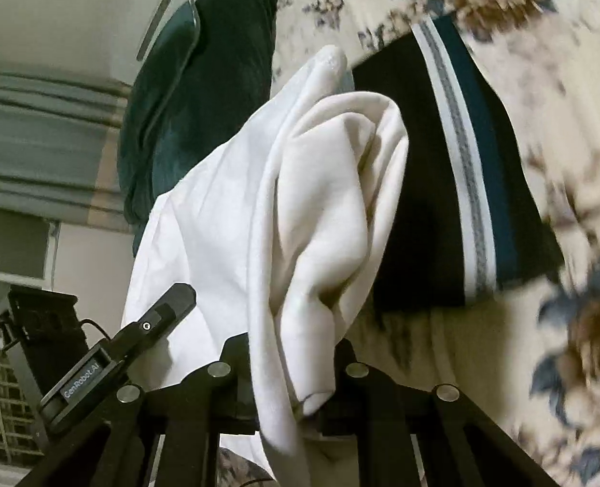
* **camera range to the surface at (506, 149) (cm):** 23.4
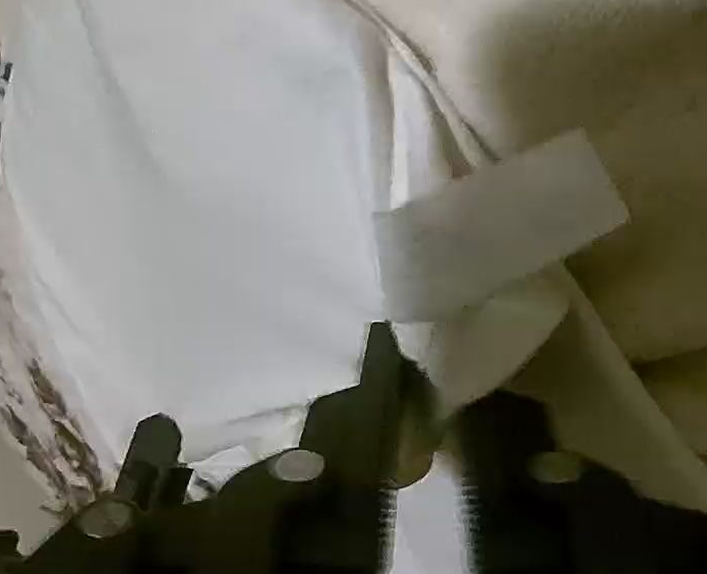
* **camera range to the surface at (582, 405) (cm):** 10.9
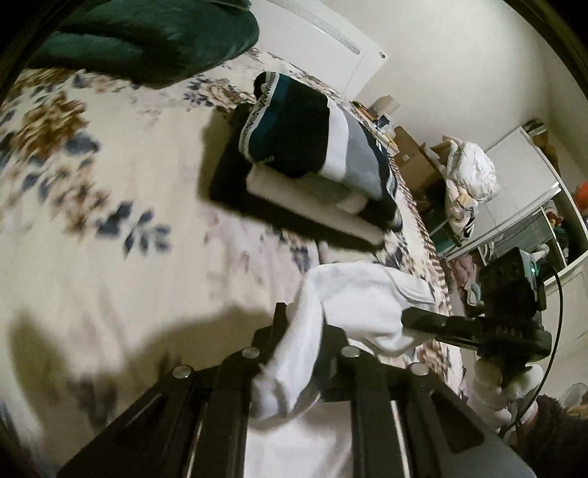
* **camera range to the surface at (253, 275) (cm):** 23.2
